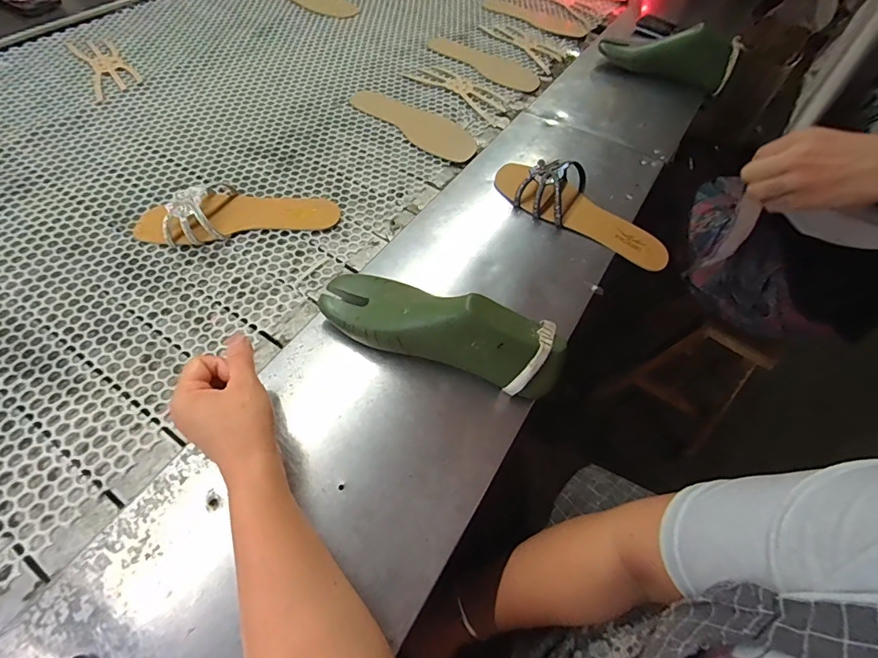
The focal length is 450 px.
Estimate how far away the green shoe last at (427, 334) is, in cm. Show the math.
Edges: (326, 288), (562, 367)
Real size ≈ 24.3 cm
Apparent size = √((562 - 326)² + (367 - 288)²) = 249 px
Depth = focal length · real size / apparent size = 450 · 24.3 / 249 = 43.9 cm
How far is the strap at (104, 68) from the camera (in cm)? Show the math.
Edges: (69, 42), (101, 103)
Real size ≈ 12.0 cm
Apparent size = √((101 - 69)² + (103 - 42)²) = 69 px
Depth = focal length · real size / apparent size = 450 · 12.0 / 69 = 78.3 cm
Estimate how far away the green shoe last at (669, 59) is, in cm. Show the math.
Edges: (603, 39), (730, 75)
Real size ≈ 23.5 cm
Apparent size = √((730 - 603)² + (75 - 39)²) = 132 px
Depth = focal length · real size / apparent size = 450 · 23.5 / 132 = 80.1 cm
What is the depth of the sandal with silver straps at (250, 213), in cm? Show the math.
Edges: (133, 231), (337, 204)
Real size ≈ 27.0 cm
Apparent size = √((337 - 133)² + (231 - 204)²) = 206 px
Depth = focal length · real size / apparent size = 450 · 27.0 / 206 = 59.0 cm
